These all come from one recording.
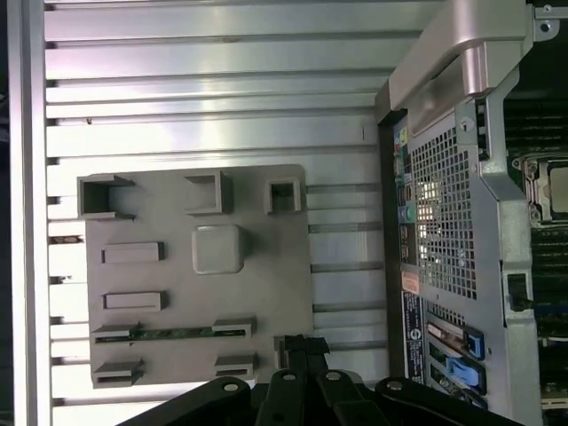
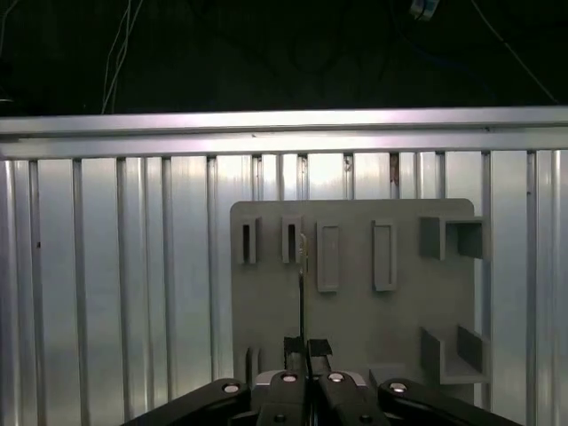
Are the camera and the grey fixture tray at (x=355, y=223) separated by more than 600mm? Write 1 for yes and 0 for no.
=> 0
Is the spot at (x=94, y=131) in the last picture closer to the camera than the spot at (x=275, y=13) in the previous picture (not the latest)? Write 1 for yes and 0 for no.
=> 1
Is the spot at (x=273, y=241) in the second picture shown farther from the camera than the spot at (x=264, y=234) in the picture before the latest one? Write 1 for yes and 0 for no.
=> 0
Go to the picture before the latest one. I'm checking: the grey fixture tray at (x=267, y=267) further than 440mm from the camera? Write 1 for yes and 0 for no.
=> 0
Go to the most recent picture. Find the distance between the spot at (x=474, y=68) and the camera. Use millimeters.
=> 1118
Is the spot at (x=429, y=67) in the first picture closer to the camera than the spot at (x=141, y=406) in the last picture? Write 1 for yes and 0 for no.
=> 1
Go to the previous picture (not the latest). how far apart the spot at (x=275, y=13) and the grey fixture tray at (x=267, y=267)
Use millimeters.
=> 260
